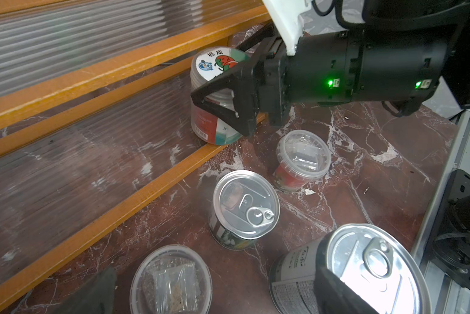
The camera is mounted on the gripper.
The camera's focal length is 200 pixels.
Relative to the gripper's fingertips, the tomato-lidded jar seen at (205,71) is positioned 8mm to the left, 71mm up and 184mm forward.
The along-axis distance from the fingertips to the tall tin seen at (363,267) works out to 42mm.
Measured against the claw, the tall tin seen at (363,267) lies right.
